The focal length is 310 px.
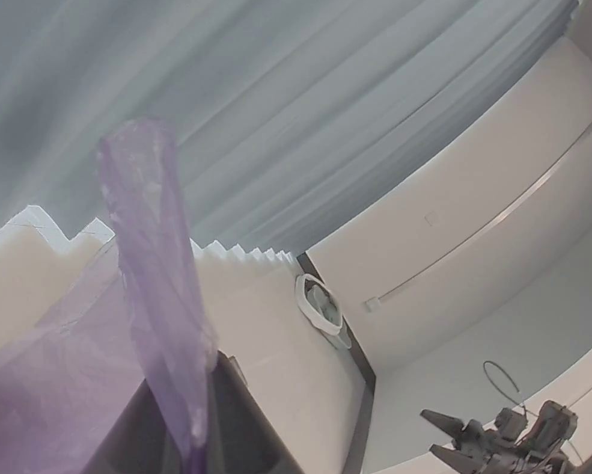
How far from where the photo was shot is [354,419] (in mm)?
1627

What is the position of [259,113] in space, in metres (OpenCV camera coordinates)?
(-0.071, -0.271, 0.657)

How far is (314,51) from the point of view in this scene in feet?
1.880

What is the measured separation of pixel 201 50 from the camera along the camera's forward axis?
45.6cm

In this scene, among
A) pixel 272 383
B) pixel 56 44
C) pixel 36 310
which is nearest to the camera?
pixel 56 44

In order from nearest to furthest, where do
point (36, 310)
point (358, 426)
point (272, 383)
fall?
1. point (36, 310)
2. point (272, 383)
3. point (358, 426)

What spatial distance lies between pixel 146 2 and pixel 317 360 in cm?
165.9

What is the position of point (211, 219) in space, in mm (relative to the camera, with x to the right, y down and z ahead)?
(-278, -57, 1023)

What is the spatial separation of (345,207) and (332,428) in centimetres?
110.5

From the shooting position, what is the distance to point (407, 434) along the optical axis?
4.195 feet

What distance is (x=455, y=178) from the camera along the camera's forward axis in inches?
77.59

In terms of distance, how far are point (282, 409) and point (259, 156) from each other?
89.3 cm

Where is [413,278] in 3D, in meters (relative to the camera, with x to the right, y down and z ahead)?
(0.763, 0.269, 2.075)

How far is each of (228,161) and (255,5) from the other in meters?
0.395

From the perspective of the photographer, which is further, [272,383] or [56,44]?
[272,383]

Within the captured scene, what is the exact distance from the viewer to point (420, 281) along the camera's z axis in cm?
206.7

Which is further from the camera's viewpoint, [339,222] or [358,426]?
[339,222]

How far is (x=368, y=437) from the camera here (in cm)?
142.3

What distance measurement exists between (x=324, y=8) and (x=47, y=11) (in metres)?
0.452

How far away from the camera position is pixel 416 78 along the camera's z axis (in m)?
0.894

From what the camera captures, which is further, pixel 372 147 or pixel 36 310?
pixel 372 147

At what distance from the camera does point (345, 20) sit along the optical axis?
0.539 metres

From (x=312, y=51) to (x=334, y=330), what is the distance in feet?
5.267
